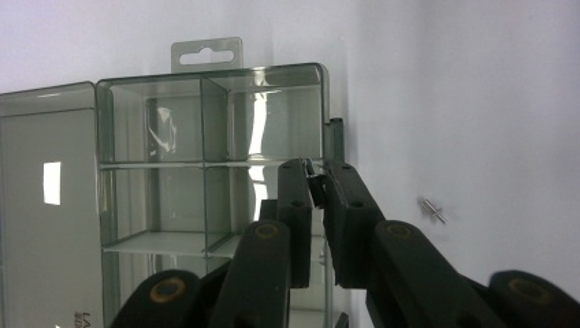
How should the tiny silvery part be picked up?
Gently, with the fingertips
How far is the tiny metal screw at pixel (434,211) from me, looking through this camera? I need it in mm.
173 mm
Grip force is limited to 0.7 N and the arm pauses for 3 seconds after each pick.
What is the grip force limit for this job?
The grip force limit is 0.7 N.
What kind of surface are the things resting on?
A plain white surface
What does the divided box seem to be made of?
Clear plastic
